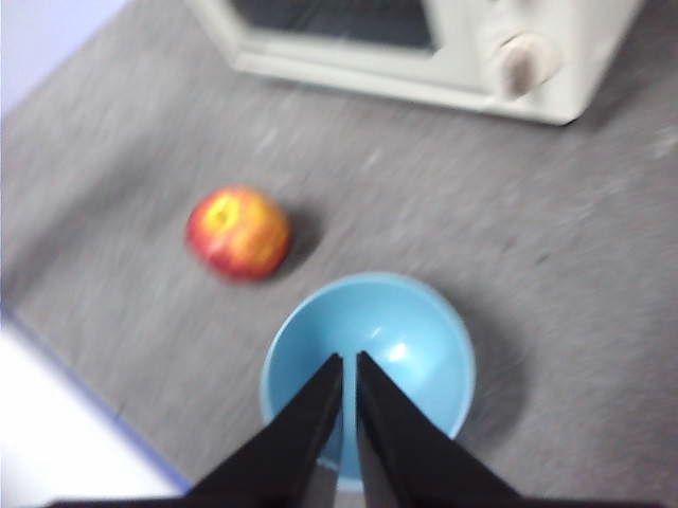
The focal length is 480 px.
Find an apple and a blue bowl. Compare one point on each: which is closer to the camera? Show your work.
Apple: at (238, 232), depth ≈ 34.9 cm
Blue bowl: at (408, 365), depth ≈ 30.9 cm
Depths: 30.9 < 34.9
Closer to the camera: blue bowl
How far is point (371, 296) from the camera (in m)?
0.301
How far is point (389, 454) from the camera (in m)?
0.076
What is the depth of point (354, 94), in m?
0.477
